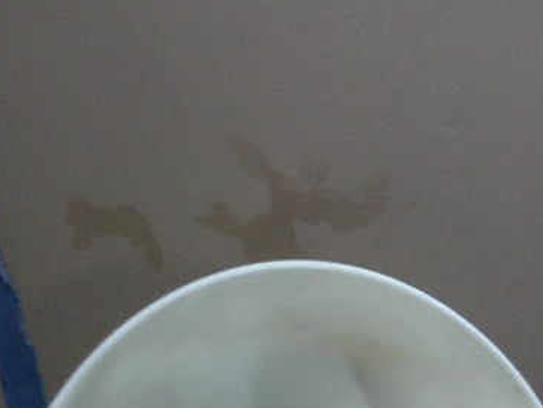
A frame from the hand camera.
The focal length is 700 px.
Prompt: Give me the depth of the surface at <510, 150>. No need to be exact. Write numbers in words.
Response: Two hundred twenty millimetres

Prompt: I need to know if the surface at <56, 129> is closer than 500 millimetres to the camera.
Response: Yes

Prompt: Estimate the camera's range to the surface at <513, 174>. No need to be exact. Write numbers in words.
Response: Two hundred eighteen millimetres

Prompt: From the camera, how far is the surface at <268, 41>? No need to be exact. Write numbers in words.
Response: Two hundred twenty millimetres

Prompt: what is distance of the surface at <398, 79> to the camera
No need to be exact. Write numbers in words.
Response: Two hundred twenty-two millimetres

Prompt: Estimate how far from the lens the surface at <210, 69> is. No need to be exact. Write numbers in words.
Response: Two hundred fifteen millimetres

